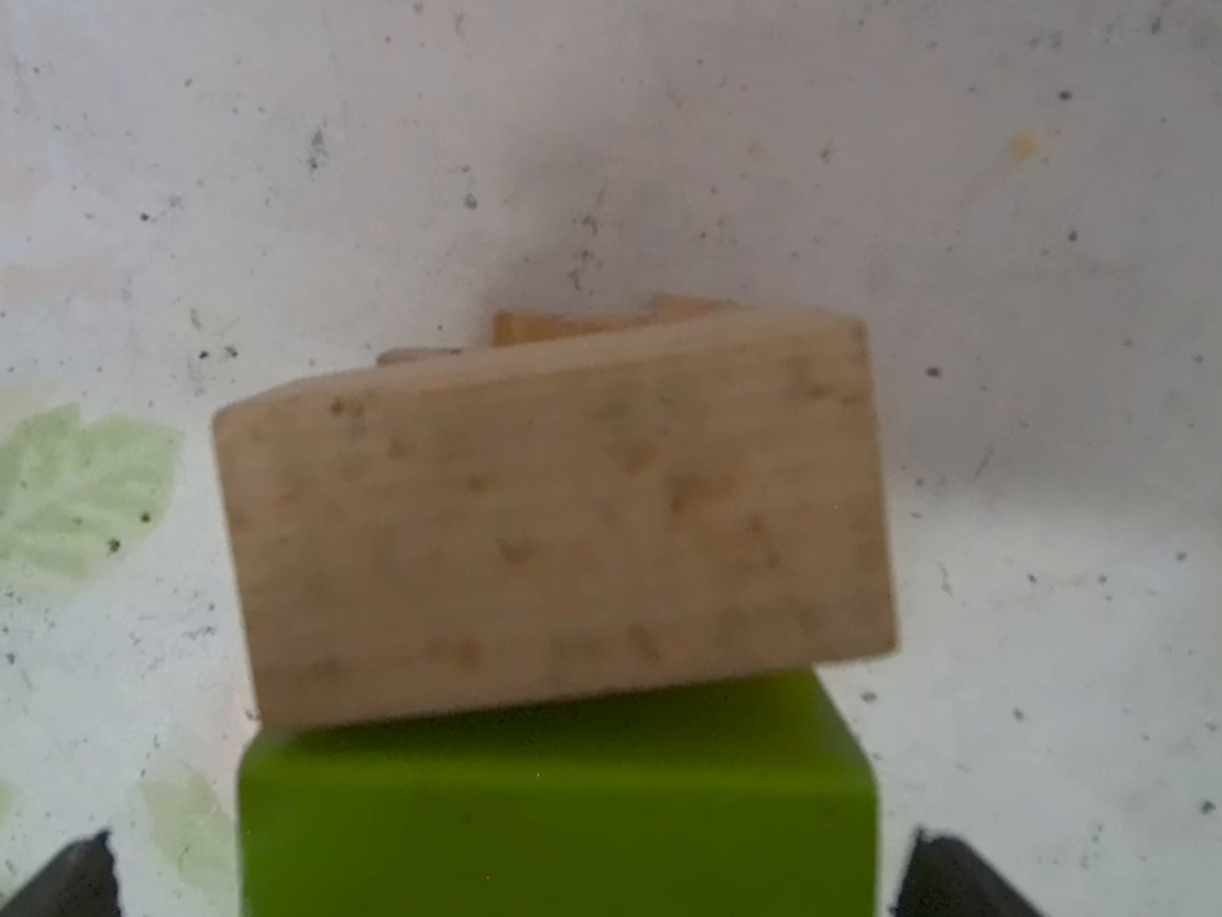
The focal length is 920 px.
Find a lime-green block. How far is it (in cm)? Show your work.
Position in the image: (578, 886)
Endpoints: (241, 882), (876, 876)
Span in pixels = √((876 - 241)² + (882 - 876)²) = 635 px
Real span ≈ 5.9 cm
Depth = focal length × real span / span in pixels = 920 × 5.9 / 635 = 8.5 cm
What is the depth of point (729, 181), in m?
0.150
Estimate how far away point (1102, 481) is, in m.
0.151
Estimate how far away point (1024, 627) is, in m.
0.154
